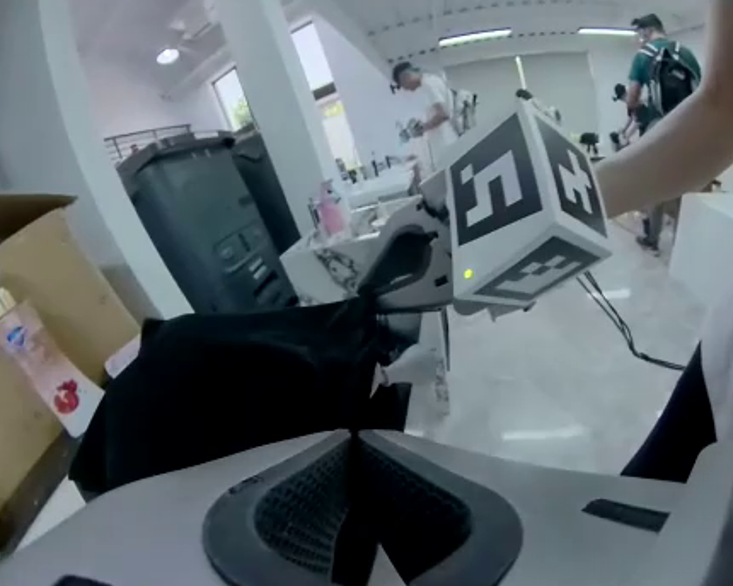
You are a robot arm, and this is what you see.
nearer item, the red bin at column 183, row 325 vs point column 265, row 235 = red bin not visible
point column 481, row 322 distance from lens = 1.380 metres
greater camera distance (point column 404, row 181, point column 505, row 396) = point column 404, row 181
